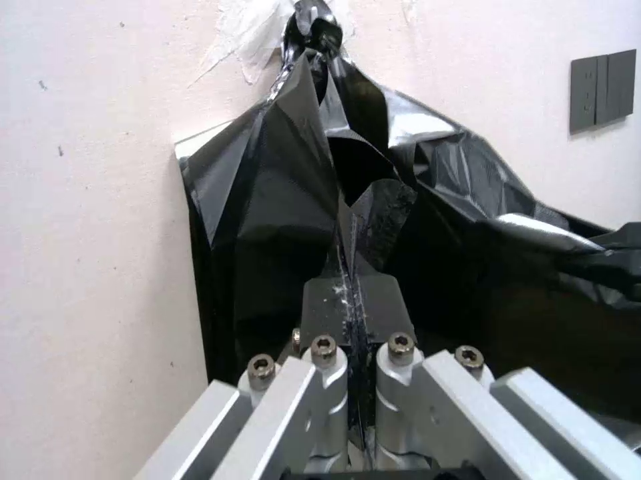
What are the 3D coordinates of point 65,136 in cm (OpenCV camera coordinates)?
(-22.2, -7.0, 28.0)

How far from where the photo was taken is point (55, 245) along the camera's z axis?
0.938 feet

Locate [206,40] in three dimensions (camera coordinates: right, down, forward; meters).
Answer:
(-0.111, -0.149, 0.315)

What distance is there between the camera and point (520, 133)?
496 mm

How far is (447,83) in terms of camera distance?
42.9 cm

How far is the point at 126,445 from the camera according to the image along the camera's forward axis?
338 mm

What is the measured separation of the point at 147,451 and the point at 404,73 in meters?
0.44

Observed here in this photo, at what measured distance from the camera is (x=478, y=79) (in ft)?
1.47

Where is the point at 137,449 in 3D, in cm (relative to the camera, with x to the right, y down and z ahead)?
(-19.6, 16.5, 34.3)

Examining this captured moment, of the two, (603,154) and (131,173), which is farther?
(603,154)

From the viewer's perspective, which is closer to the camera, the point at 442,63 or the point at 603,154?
the point at 442,63

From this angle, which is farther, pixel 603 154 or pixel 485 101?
pixel 603 154

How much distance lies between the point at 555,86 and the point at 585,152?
0.12m

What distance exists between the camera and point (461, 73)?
436 millimetres

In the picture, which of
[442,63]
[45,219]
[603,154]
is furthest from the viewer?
[603,154]

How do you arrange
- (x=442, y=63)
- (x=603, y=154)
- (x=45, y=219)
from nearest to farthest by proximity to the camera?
(x=45, y=219) → (x=442, y=63) → (x=603, y=154)

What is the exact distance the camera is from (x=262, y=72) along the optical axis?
33.8cm

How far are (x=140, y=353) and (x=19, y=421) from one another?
0.11 m

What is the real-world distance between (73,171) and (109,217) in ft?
0.13

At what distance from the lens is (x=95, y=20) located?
0.28 metres

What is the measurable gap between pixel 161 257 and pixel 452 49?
1.315 feet

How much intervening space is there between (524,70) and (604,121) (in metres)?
0.22

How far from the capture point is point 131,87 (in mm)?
295
